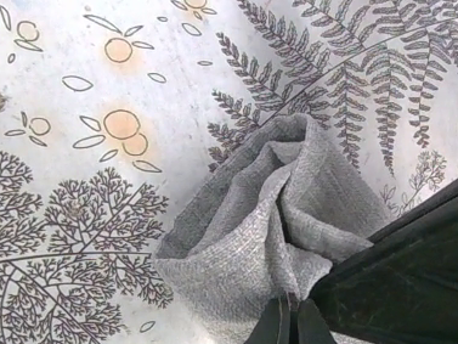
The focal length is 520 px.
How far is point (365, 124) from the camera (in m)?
0.22
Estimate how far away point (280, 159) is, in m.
0.18
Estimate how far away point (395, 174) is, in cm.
22.7
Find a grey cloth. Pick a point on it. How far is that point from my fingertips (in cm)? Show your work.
Where the fingertips would meet: at (294, 304), depth ~ 14.9 cm
Grey cloth: at (283, 214), depth ~ 16.1 cm
Ahead = object depth - fingertip depth = 16.1 - 14.9 = 1.2 cm
Right of the fingertips ~ -0.4 cm
Down from the fingertips ~ -2.6 cm
Straight-line distance = sqrt(ahead**2 + right**2 + down**2) = sqrt(1.2**2 + (-0.4)**2 + (-2.6)**2) = 2.9 cm
